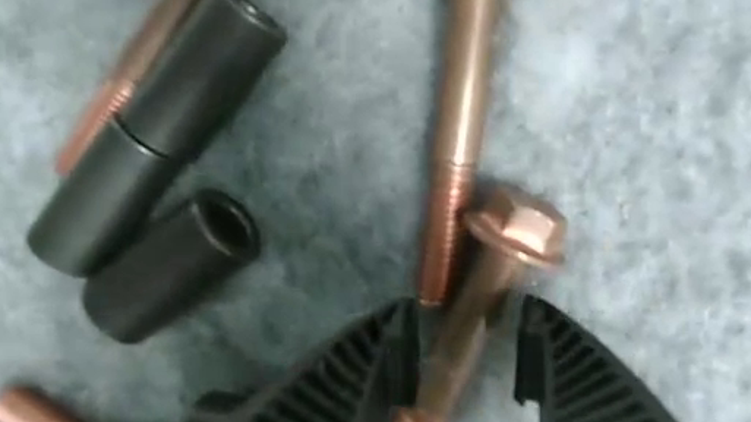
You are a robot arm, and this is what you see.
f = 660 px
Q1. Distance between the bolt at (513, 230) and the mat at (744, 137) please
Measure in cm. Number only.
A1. 4.4

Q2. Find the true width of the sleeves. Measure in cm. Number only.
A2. 1.8

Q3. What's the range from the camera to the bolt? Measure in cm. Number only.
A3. 11.7

